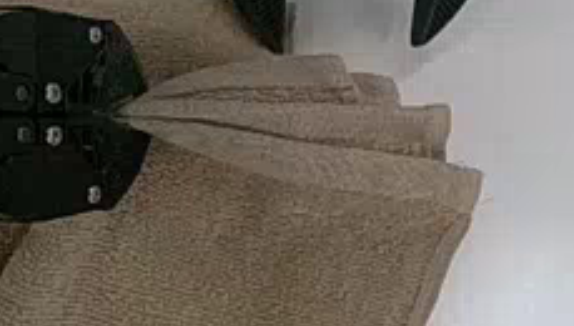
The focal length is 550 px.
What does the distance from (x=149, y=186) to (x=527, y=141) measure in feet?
0.840

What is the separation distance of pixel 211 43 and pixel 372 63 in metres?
0.105

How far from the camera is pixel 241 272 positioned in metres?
0.261

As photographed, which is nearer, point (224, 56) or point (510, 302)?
point (224, 56)

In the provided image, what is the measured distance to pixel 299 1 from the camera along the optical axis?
0.316 metres

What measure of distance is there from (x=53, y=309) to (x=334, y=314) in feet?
0.400

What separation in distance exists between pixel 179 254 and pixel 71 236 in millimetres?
46

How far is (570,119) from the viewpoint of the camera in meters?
0.382

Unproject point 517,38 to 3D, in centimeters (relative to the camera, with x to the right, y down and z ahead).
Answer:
(16.6, -8.9, 37.3)

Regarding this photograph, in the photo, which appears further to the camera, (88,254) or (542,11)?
(542,11)

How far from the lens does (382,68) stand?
0.331 meters

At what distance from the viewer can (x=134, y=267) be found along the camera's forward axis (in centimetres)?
24.7

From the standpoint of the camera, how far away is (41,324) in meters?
0.231

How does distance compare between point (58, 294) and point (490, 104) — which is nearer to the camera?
point (58, 294)

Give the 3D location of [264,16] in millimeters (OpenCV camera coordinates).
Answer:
(-11, -74, 269)

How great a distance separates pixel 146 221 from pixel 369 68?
159 millimetres

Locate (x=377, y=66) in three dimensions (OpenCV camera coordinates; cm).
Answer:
(5.6, -6.0, 32.9)

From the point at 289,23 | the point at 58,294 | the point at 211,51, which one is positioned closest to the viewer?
the point at 58,294

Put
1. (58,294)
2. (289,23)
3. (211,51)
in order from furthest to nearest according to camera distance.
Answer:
(289,23), (211,51), (58,294)

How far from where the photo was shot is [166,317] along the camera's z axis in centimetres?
24.9

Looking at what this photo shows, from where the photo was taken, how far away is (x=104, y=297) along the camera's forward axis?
24.1 centimetres

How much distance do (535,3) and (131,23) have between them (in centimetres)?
29.1

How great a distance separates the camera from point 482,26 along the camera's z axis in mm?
363
